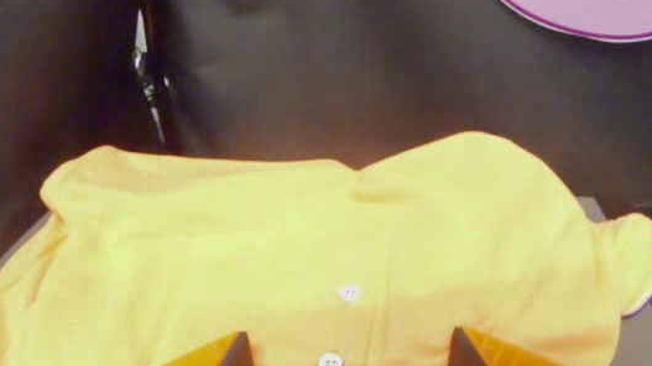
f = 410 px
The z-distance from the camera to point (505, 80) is 414 millimeters.
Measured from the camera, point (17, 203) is 370 millimeters away.
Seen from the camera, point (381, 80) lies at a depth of 456 millimeters.
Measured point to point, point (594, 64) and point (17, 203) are 683 millimeters apart.
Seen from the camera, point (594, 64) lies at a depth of 367 millimeters.
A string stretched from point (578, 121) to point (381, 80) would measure 248 millimeters.
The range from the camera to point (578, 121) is 416 millimeters.
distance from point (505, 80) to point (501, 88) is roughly 11 millimeters
